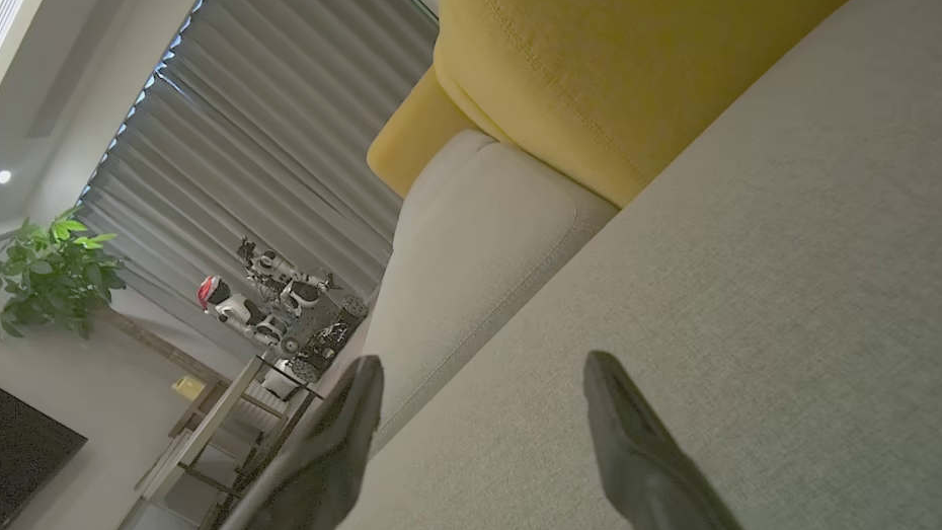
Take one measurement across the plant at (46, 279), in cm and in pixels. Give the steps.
True span ≈ 71.7 cm
Edges: (3, 289), (122, 263)
Apparent span = √((122 - 3)² + (289 - 263)²) = 122 px
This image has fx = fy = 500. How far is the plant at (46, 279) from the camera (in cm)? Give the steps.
Depth = focal length × true span / apparent span = 500 × 71.7 / 122 = 293.9 cm
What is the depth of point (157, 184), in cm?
360.0
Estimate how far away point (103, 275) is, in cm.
299.6
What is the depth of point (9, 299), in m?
2.965
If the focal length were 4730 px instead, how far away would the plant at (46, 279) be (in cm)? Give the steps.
Depth = focal length × true span / apparent span = 4730 × 71.7 / 122 = 2779.8 cm
